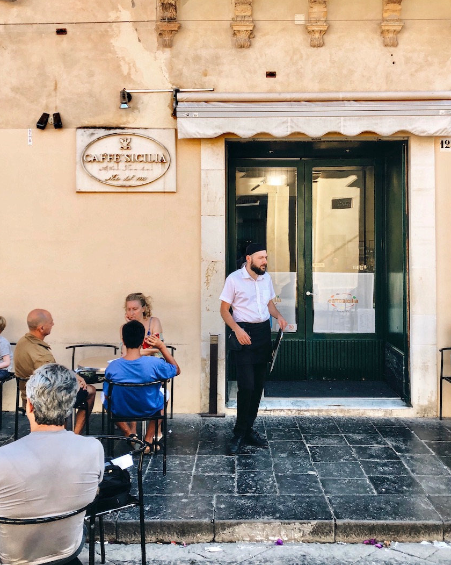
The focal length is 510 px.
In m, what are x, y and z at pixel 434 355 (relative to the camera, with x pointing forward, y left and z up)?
(5.98, -2.45, -0.86)

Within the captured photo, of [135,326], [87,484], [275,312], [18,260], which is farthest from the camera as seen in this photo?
[18,260]

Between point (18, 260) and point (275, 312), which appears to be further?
point (18, 260)

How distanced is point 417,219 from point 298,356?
243 cm

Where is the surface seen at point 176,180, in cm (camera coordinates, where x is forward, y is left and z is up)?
(599, 57, 121)

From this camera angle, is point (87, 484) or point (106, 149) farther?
point (106, 149)

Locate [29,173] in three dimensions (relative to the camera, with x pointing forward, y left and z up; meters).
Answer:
(6.04, 2.33, 1.30)

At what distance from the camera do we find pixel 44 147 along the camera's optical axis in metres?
6.02

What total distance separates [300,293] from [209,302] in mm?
1583

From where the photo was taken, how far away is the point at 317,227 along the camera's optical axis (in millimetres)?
7108

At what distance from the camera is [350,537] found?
3.62m

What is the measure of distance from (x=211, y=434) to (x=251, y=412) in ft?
2.16

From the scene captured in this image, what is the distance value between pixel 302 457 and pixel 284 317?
249 cm

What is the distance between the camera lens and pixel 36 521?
220 centimetres

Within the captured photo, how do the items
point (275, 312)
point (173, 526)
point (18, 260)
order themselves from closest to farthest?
point (173, 526) < point (275, 312) < point (18, 260)

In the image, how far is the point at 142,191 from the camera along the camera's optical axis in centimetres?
600

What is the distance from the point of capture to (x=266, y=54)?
5929 millimetres

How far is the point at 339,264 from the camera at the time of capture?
7.10 m

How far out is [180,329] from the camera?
6067 millimetres

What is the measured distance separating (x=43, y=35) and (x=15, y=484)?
551 cm

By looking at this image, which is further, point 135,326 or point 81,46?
point 81,46

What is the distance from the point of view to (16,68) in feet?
19.7

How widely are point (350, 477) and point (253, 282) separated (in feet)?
6.36
